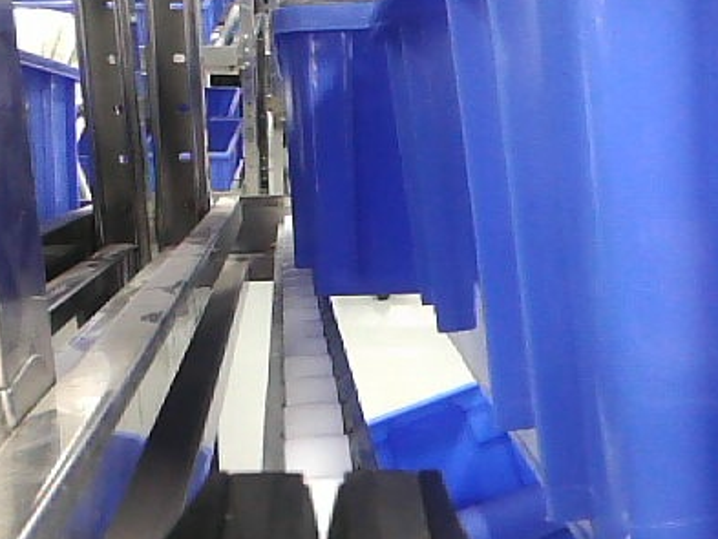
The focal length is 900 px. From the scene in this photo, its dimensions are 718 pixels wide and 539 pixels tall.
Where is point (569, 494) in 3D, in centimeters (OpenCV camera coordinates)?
(5.0, 5.3, 21.9)

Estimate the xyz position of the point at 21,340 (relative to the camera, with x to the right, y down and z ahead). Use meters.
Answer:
(-0.098, 0.021, 0.259)

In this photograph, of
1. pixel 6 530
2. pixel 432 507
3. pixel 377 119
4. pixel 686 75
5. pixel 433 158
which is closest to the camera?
pixel 432 507

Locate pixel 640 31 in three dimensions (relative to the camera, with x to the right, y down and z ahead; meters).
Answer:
(0.054, -0.046, 0.180)

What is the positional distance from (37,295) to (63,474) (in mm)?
62

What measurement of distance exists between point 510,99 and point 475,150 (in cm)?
4.2

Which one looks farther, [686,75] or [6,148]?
[6,148]

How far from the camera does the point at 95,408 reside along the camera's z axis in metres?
0.27

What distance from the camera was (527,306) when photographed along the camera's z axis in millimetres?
217

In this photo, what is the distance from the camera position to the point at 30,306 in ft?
0.86

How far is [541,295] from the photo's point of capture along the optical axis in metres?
0.21

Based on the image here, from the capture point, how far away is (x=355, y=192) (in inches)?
20.85

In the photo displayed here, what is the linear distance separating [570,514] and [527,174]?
3.22 inches

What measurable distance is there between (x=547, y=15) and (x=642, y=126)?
2.9cm

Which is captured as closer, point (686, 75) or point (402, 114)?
point (686, 75)

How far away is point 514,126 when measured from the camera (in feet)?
0.70

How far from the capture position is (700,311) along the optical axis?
192mm

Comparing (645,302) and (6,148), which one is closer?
(645,302)

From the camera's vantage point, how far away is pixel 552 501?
0.22 m

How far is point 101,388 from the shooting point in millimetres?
288

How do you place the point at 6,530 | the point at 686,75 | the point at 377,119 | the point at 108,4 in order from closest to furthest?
the point at 686,75 < the point at 6,530 < the point at 377,119 < the point at 108,4

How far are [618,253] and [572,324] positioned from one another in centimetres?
2.2

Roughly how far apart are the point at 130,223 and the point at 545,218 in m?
0.70
